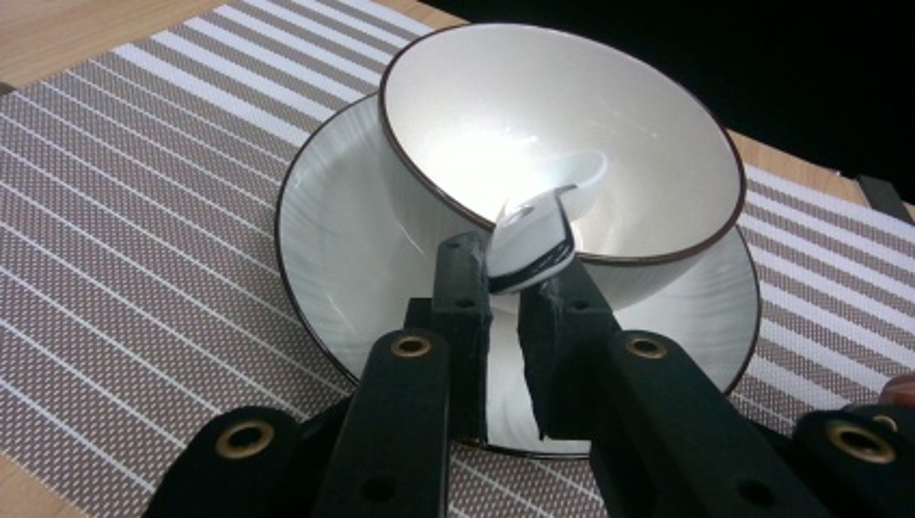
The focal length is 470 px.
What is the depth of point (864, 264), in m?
0.24
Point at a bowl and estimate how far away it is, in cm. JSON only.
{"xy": [510, 96], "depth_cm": 18.2}
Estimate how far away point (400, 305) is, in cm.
17.2
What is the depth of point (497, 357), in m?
0.16
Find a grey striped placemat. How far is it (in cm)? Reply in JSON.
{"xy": [154, 337], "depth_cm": 15.8}
